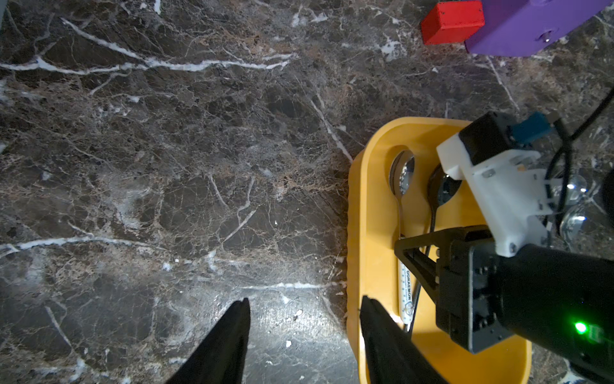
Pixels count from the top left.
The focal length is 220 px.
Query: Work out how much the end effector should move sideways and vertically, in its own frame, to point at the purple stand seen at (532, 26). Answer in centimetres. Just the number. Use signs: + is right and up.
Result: 25.9, 13.0
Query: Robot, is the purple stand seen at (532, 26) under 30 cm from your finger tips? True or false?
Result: false
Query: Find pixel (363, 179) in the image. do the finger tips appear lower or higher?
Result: lower
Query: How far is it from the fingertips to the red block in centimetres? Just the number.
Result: 31.8
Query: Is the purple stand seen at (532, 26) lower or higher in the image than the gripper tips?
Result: higher
